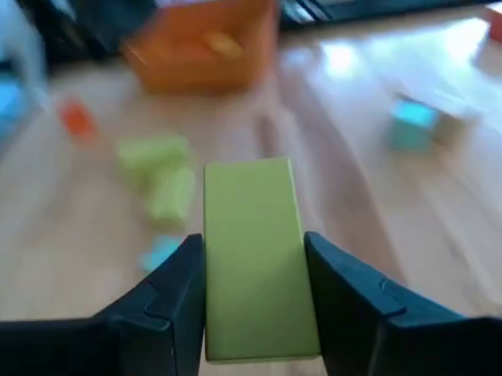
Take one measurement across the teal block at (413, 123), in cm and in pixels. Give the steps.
Real span ≈ 4.3 cm
Opposite edges: (408, 150), (418, 103)
Apparent span = √((418 − 408)² + (150 − 103)²) = 48 px
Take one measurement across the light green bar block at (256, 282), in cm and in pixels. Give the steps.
Real span ≈ 5.7 cm
Opposite edges: (246, 162), (263, 359)
Apparent span = √((263 − 246)² + (359 − 162)²) = 198 px
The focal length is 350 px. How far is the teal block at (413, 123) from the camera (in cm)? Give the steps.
Distance from the camera = focal length × real span ÷ apparent span = 350 × 4.3 ÷ 48 = 31.4 cm
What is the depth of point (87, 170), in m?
0.361
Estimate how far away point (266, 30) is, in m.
0.427
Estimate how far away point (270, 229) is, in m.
0.098
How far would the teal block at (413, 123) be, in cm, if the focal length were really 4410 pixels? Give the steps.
Distance from the camera = focal length × real span ÷ apparent span = 4410 × 4.3 ÷ 48 = 395.1 cm
